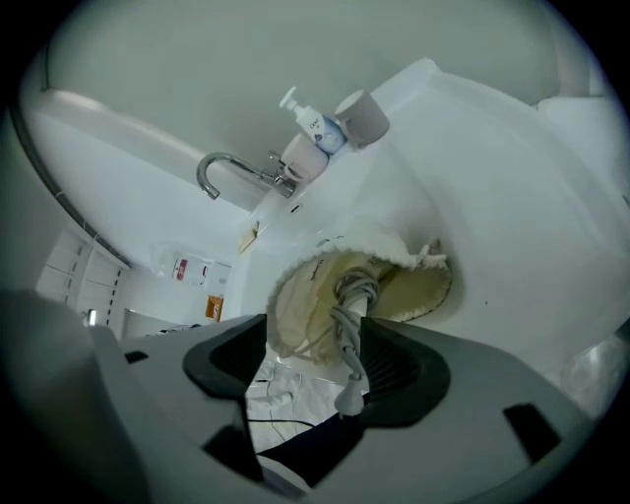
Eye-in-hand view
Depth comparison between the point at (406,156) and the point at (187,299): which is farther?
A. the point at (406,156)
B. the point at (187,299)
B
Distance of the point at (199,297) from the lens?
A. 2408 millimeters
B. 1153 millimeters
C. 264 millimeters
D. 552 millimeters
B
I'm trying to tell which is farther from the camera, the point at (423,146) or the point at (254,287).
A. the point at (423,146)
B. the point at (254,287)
B
